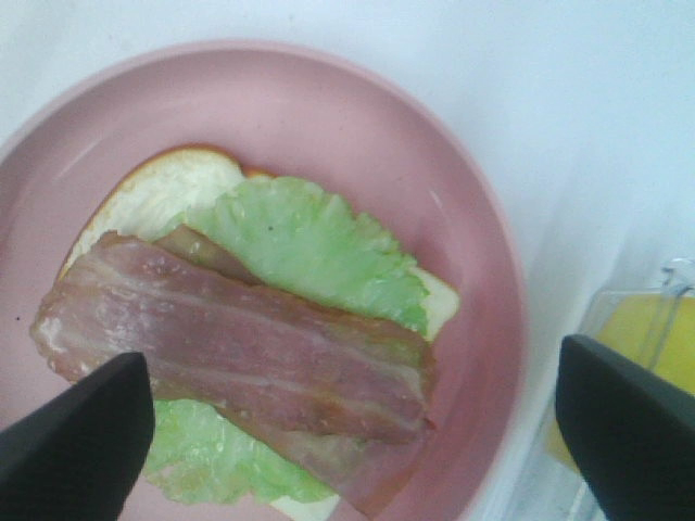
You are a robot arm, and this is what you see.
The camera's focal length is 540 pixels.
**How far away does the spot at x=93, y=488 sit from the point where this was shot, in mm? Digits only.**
95

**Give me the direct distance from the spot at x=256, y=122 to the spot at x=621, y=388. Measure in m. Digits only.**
0.16

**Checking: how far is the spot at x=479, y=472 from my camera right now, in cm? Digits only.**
22

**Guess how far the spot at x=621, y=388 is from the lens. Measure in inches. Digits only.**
4

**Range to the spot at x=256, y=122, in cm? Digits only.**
21

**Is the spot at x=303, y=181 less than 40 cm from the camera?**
yes

